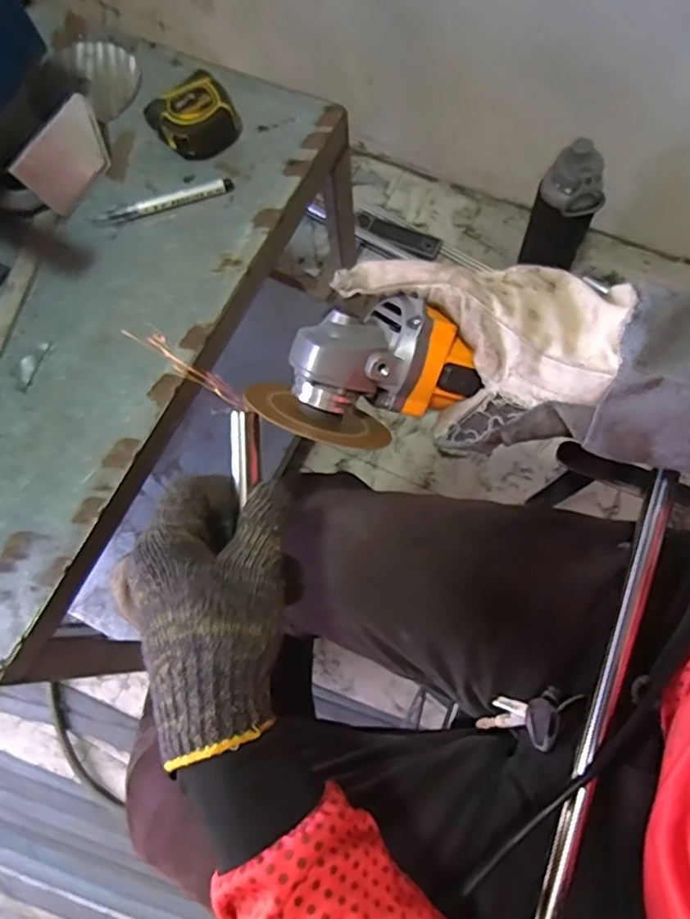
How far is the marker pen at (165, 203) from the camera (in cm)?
59.0
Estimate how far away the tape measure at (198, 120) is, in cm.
60.0
